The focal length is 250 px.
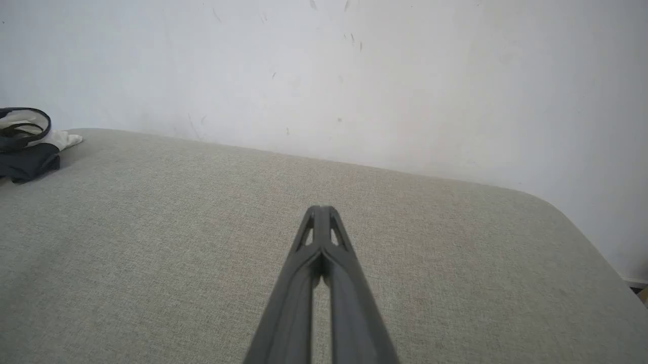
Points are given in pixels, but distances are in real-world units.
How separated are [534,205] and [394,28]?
41.1 centimetres

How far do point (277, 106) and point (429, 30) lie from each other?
13.44 inches

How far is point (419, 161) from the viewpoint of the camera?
1.920 feet

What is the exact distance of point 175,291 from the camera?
0.234m

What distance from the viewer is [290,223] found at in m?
0.315

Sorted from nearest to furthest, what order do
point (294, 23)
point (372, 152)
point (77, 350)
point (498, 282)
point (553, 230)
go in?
point (77, 350)
point (498, 282)
point (553, 230)
point (294, 23)
point (372, 152)

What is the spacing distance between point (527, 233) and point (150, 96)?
848 millimetres

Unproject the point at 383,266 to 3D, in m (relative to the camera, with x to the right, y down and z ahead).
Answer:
(0.068, 0.094, 0.275)

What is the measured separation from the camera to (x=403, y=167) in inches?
23.67

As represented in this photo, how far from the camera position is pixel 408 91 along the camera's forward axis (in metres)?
0.507

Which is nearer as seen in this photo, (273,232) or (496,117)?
(273,232)

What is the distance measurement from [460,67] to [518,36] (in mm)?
99

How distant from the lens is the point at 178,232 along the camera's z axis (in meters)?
0.289

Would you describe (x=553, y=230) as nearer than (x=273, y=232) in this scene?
No

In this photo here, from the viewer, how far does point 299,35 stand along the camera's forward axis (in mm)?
492

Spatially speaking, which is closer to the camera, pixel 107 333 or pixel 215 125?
pixel 107 333

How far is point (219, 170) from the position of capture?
1.344ft

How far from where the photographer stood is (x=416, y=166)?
59.4 centimetres

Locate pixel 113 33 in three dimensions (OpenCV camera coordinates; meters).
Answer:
(-0.484, -0.348, 0.565)

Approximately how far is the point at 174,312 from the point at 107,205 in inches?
7.66

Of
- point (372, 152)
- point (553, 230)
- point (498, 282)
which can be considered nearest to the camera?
point (498, 282)

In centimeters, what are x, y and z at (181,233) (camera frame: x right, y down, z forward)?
(-16.0, 6.1, 28.8)

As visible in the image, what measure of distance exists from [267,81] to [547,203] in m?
0.616
